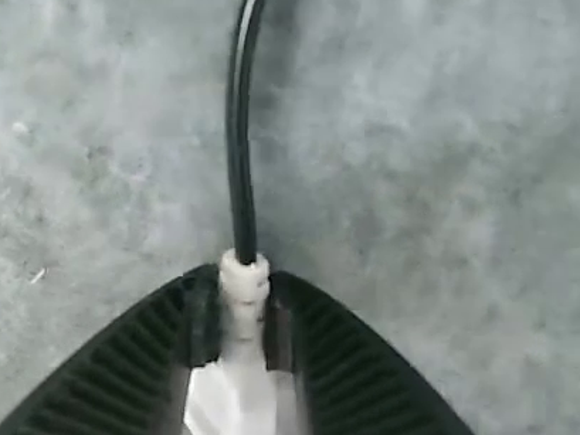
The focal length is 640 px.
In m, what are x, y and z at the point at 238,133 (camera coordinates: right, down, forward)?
(-0.008, -0.014, 0.103)

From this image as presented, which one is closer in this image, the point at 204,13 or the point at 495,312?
the point at 204,13

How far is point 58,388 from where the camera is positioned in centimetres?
9.4

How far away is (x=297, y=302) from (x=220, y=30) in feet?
0.163

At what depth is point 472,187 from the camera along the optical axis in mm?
110

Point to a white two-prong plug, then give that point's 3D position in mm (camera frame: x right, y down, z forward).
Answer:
(233,400), at (-11, 35, 126)

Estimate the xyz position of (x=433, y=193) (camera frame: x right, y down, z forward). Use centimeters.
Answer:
(2.5, -0.4, 11.1)

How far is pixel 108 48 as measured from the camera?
0.103 metres

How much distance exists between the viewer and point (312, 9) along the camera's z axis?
97 millimetres

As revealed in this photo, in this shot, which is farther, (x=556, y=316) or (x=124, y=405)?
(x=556, y=316)

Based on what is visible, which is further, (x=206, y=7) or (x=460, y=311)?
(x=460, y=311)

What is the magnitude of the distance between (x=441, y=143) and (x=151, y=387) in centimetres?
6.0

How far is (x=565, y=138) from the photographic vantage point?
0.339 feet

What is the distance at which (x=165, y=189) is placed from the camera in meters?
0.116

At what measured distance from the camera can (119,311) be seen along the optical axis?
133 millimetres

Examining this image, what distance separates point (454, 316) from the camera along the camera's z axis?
0.124 metres

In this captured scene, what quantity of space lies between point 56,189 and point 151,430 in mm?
51

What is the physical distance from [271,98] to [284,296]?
37 millimetres
